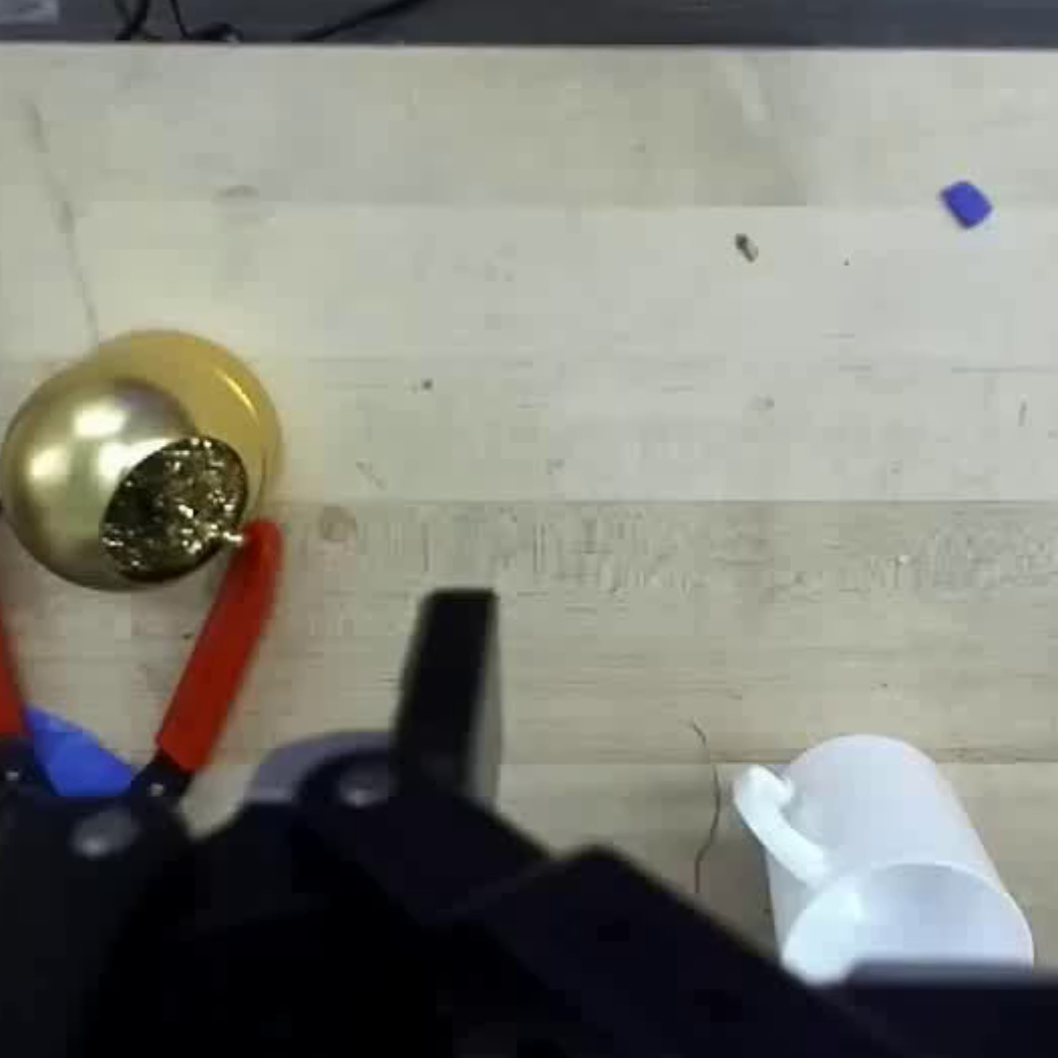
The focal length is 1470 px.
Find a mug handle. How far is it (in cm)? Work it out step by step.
Position in the image: (761, 789)
Opposite edges: (746, 767), (809, 884)
Apparent size = √((809 − 746)² + (884 − 767)²) = 133 px
Actual size ≈ 3.8 cm
Distance from the camera = focal length × actual size ÷ apparent size = 1470 × 3.8 ÷ 133 = 42.0 cm
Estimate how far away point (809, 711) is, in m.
0.490
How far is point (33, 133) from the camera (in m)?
0.426
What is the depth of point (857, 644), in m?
0.483
